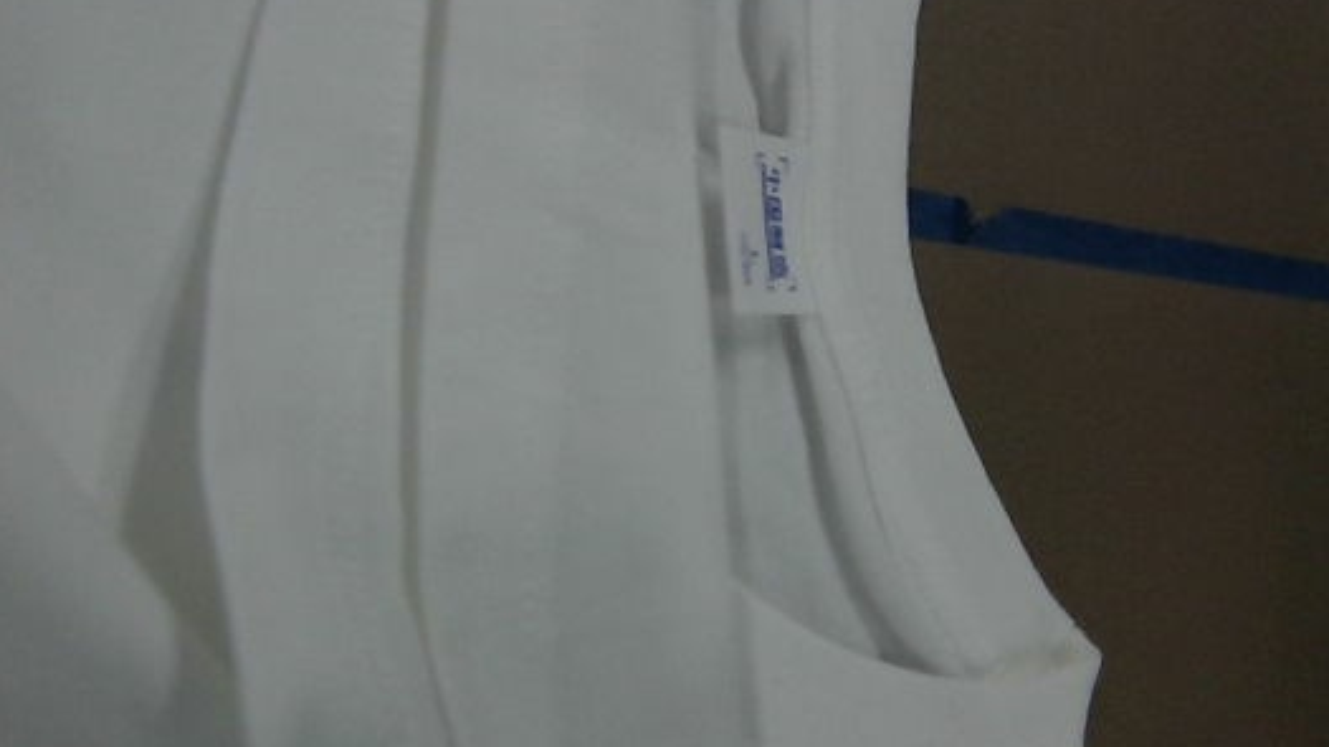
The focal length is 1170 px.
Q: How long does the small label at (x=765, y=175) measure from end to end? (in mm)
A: Maybe 32 millimeters.
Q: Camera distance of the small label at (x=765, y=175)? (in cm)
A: Around 20.3 centimeters.
